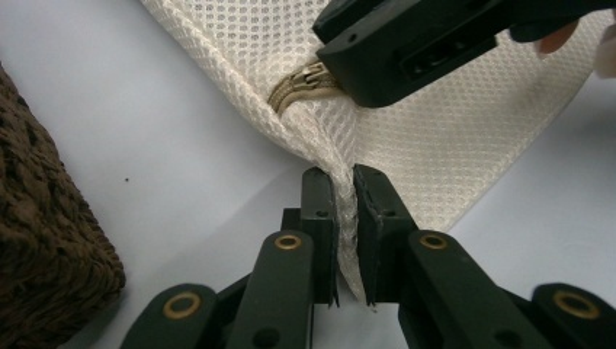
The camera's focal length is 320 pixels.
Range to the spot at (329,258)?
(A) 4 centimeters
(B) 7 centimeters
(C) 11 centimeters
B
Roughly how much farther back than the spot at (127,322) is the spot at (37,28)?
(A) 5 centimeters
(B) 2 centimeters
(C) 12 centimeters
(D) 1 centimeter
A
Depth estimate for the spot at (397,293), please.
(A) 2 centimeters
(B) 7 centimeters
(C) 4 centimeters
B
depth from camera for the spot at (257,79)
(A) 11 centimeters
(B) 6 centimeters
(C) 2 centimeters
(D) 4 centimeters
A
What's the range from the camera to the spot at (589,278)?
(A) 11 centimeters
(B) 17 centimeters
A
How far back from the lens is the spot at (484,224)?
(A) 11 centimeters
(B) 6 centimeters
A
I want to know how far the spot at (397,293) is from the spot at (127,322).
(A) 4 centimeters
(B) 14 centimeters
(C) 8 centimeters
C
